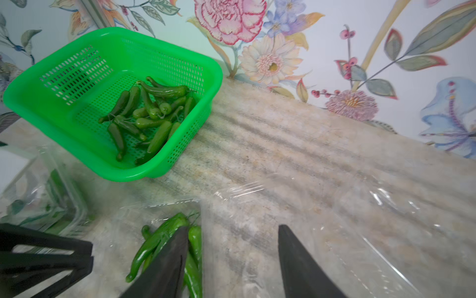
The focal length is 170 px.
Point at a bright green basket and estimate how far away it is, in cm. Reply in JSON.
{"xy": [67, 91], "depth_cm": 38.7}
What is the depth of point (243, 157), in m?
0.335
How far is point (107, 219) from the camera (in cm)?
28.5
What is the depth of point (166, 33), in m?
0.440
